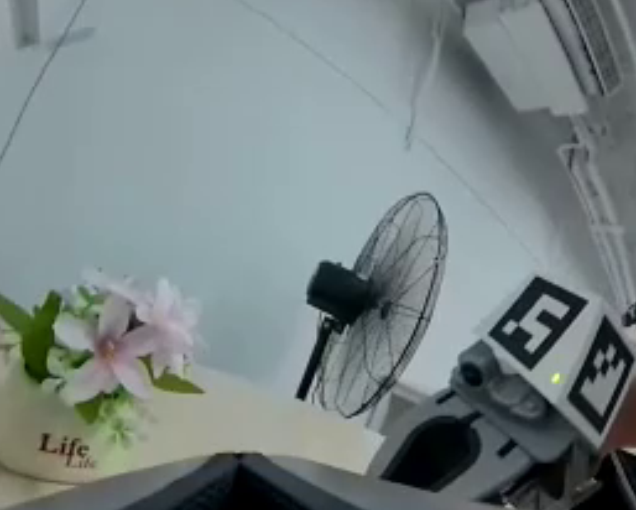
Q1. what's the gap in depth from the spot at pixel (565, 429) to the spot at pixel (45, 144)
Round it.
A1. 86 centimetres

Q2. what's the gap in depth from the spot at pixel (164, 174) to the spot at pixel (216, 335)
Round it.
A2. 22 centimetres

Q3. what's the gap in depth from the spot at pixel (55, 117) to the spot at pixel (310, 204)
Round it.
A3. 73 centimetres

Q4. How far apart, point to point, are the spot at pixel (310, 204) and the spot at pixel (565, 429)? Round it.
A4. 165 centimetres

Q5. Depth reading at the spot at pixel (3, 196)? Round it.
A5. 97 centimetres

